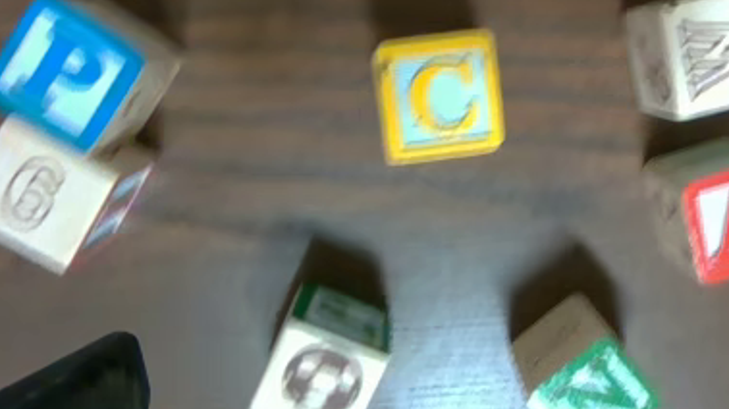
[request] Based on this wrist cam shot, is the red-lettered block at x=718, y=184 left of where the TCP is now? Format: JSON
[reply] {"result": false}
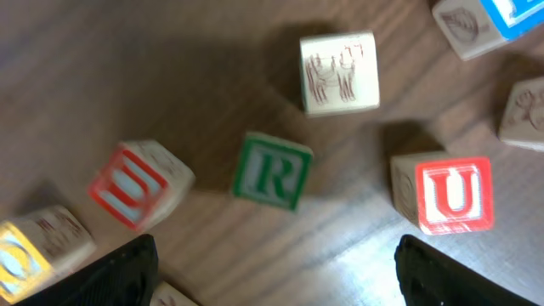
[request] Based on this wrist cam shot, is the red-lettered block at x=443, y=183 left of where the TCP is now? Format: JSON
[reply] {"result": false}
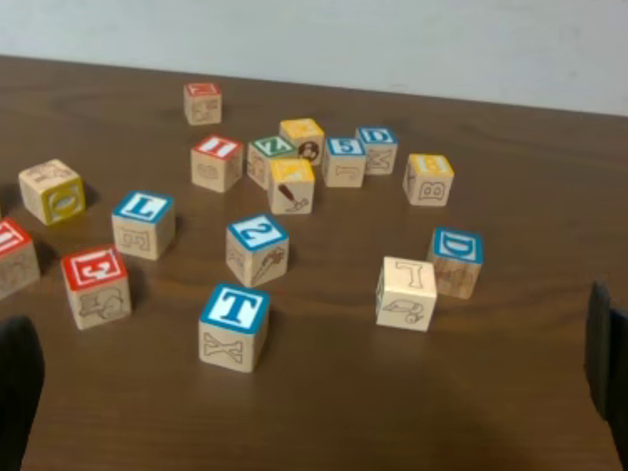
[request] Based on this wrist cam shot, is the red-lettered block at x=94, y=269 left of where the TCP is now? Format: JSON
[reply] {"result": true}
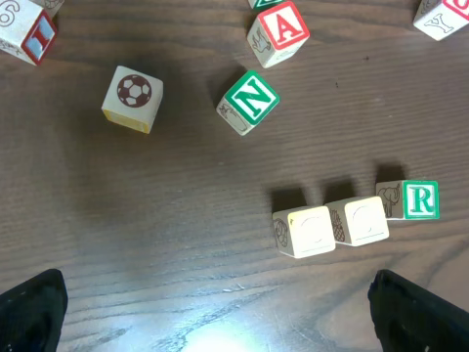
[request] Based on this wrist cam shot, is the cube at x=278, y=33 left of where the TCP is now? Format: JSON
[reply] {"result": false}
